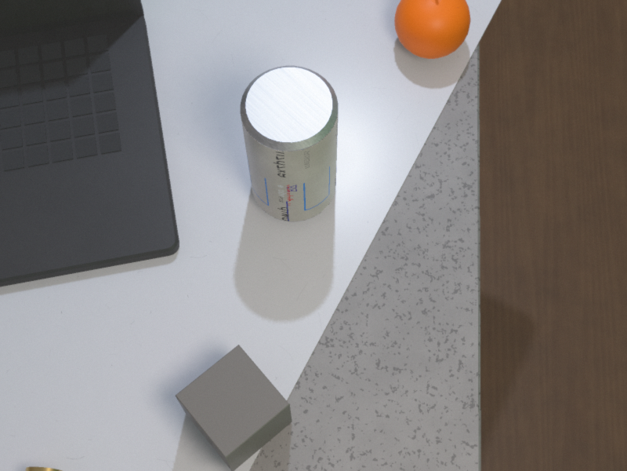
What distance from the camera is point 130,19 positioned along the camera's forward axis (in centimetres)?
79.5

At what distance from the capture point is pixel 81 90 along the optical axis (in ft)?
2.515

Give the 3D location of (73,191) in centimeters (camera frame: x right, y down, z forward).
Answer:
(-18.5, -3.4, 73.2)

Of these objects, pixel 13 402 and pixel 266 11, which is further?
pixel 266 11

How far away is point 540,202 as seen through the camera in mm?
1436

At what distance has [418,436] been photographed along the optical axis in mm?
669

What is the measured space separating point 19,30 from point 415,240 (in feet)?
1.212

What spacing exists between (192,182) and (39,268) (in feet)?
0.437

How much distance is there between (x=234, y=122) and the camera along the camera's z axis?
769mm

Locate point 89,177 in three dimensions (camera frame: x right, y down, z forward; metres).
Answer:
(-0.174, -0.045, 0.737)

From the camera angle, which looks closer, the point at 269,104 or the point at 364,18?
the point at 269,104

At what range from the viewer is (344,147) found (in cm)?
75.9

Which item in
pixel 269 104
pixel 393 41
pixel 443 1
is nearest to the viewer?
pixel 269 104

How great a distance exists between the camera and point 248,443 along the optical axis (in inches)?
24.59

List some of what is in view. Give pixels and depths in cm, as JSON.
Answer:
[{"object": "can", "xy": [291, 141], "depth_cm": 62.3}]

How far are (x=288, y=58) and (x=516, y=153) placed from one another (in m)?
0.755

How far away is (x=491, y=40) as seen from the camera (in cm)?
155.2

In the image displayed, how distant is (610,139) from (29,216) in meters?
1.023
